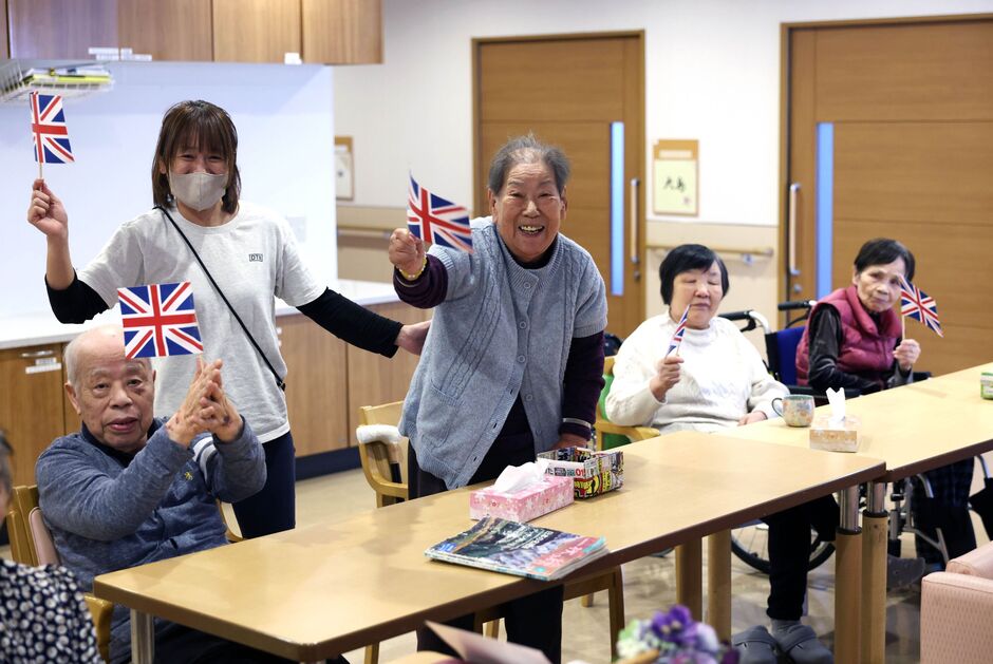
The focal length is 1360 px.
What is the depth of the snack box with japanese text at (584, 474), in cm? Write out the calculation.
Edge pixels: (537, 458), (623, 458)
Actual size ≈ 19.0 cm
Size in the image = 623 - 537 = 86 px
Depth = focal length · actual size / size in the image = 1360 · 19.0 / 86 = 300.5 cm
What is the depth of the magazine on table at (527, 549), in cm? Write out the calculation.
Edge pixels: (426, 555), (606, 547)
Actual size ≈ 33.7 cm
Size in the image = √((606 - 426)² + (555 - 547)²) = 180 px
Depth = focal length · actual size / size in the image = 1360 · 33.7 / 180 = 254.6 cm
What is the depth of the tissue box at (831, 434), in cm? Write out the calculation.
Edge pixels: (808, 436), (859, 436)
Actual size ≈ 12.9 cm
Size in the image = 859 - 808 = 51 px
Depth = focal length · actual size / size in the image = 1360 · 12.9 / 51 = 344.0 cm
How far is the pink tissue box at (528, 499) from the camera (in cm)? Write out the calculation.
Edge pixels: (469, 511), (573, 492)
Actual size ≈ 21.7 cm
Size in the image = √((573 - 469)² + (511 - 492)²) = 106 px
Depth = focal length · actual size / size in the image = 1360 · 21.7 / 106 = 278.4 cm
